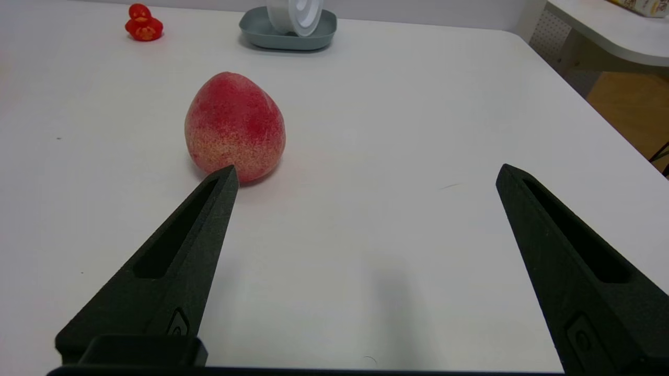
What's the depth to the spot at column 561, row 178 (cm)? Roughly 29.3 cm from the viewpoint.
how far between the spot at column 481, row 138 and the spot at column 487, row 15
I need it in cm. ~35.6 cm
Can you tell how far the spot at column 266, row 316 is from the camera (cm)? Roughly 18.8 cm from the viewpoint.
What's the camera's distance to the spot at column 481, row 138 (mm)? 332 mm or so.
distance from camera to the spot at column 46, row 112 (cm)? It's roughly 32.3 cm from the lens.
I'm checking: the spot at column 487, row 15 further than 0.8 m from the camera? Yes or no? No.
